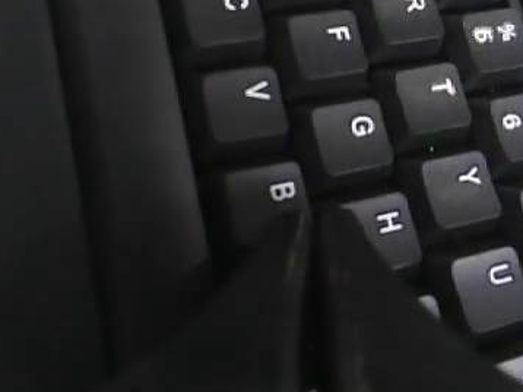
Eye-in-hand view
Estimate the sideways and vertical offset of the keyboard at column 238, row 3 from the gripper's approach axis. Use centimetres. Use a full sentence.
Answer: In the gripper's own frame, pointing the fingers straight at the keyboard at column 238, row 3 calls for a shift of 1.4 cm to the left and 4.2 cm up.
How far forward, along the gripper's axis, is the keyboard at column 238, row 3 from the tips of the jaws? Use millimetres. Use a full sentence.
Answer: The forward offset of the keyboard at column 238, row 3 from the gripper's fingertips along the gripper's axis is 37 mm.
